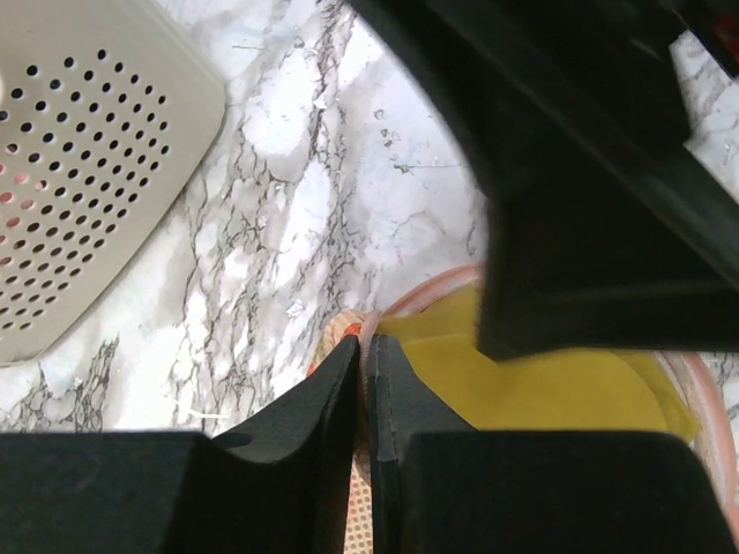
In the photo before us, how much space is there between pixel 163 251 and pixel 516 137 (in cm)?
27.8

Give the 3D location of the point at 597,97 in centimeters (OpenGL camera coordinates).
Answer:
(2.9, 2.2, -6.1)

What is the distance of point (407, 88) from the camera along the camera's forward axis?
11.29 inches

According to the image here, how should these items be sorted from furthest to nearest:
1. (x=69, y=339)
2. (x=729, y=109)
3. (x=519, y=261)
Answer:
(x=69, y=339)
(x=729, y=109)
(x=519, y=261)

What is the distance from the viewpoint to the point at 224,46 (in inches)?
12.64

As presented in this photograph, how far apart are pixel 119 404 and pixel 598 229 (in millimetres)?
299

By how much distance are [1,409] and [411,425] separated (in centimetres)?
34.7

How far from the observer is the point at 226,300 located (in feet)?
0.97

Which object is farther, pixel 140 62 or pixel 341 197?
pixel 341 197

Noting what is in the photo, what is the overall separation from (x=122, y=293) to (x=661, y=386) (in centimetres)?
29.6

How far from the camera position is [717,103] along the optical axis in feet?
0.81

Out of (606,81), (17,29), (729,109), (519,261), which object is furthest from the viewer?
(729,109)

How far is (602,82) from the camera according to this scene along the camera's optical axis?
6.1 cm

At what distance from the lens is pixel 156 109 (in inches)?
9.93

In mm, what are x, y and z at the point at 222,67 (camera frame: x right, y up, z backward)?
(-92, 132, -319)

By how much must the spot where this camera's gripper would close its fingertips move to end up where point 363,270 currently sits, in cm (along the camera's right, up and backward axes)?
(-0.2, 2.4, -12.9)

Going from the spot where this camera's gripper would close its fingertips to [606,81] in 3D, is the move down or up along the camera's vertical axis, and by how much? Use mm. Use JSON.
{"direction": "up", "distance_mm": 45}

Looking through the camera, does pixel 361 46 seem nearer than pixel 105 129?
No

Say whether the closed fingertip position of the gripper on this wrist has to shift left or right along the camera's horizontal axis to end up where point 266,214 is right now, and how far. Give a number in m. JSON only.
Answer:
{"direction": "left", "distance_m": 0.059}

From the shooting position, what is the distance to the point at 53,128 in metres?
0.21

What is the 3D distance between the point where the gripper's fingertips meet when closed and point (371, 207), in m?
0.15

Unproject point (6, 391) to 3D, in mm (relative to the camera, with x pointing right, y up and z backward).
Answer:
(-231, -73, -324)

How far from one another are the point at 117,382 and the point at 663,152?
31.7cm

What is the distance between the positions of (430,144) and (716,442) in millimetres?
197

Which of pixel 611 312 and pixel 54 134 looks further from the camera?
pixel 54 134

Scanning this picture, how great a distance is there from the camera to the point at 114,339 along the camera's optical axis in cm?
31.0

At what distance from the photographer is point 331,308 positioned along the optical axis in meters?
0.28
